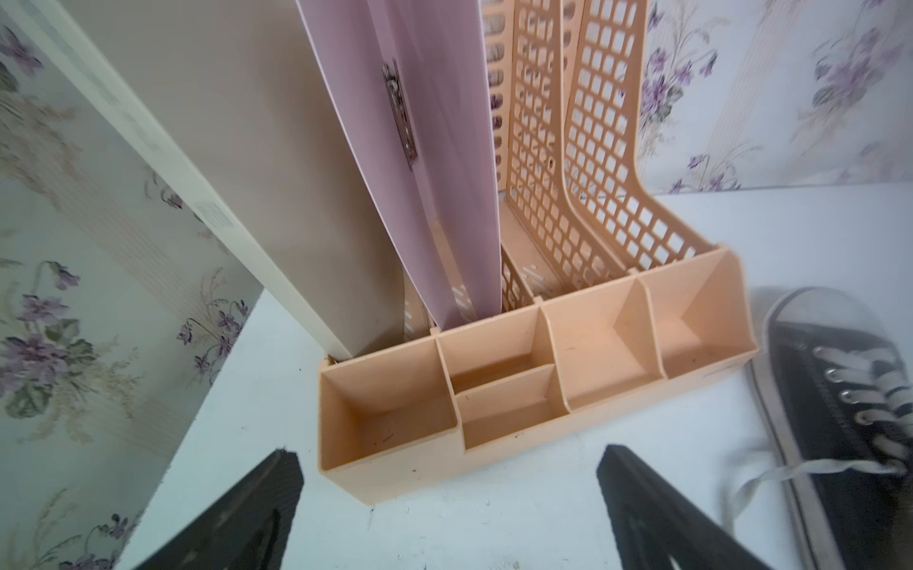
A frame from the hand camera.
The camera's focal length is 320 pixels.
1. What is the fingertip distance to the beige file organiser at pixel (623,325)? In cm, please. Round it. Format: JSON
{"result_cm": 23}
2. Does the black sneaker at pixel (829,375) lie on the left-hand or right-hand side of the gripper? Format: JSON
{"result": "right"}
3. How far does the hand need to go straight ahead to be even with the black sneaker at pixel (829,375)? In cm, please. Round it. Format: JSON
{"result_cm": 13}
